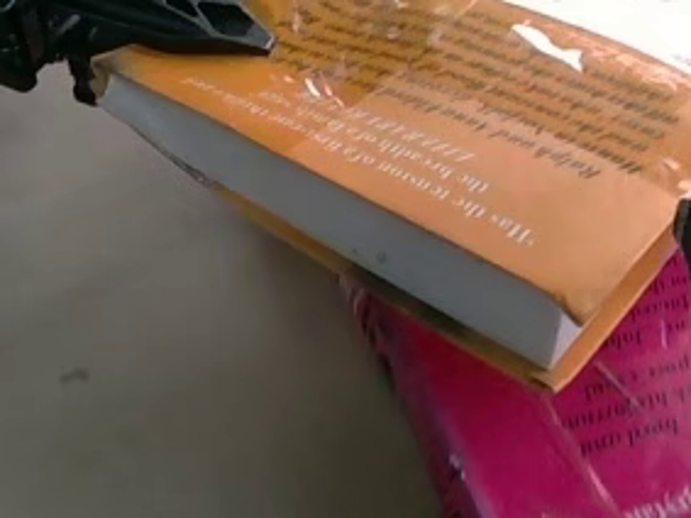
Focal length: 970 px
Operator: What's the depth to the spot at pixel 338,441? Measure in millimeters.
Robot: 259mm
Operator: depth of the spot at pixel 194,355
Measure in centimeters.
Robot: 28.3cm
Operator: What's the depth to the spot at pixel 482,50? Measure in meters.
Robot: 0.272m
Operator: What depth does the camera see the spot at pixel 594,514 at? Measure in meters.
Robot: 0.221m
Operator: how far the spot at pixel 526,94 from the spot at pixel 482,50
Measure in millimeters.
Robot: 24mm
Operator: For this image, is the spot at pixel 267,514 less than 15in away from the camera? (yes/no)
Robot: yes
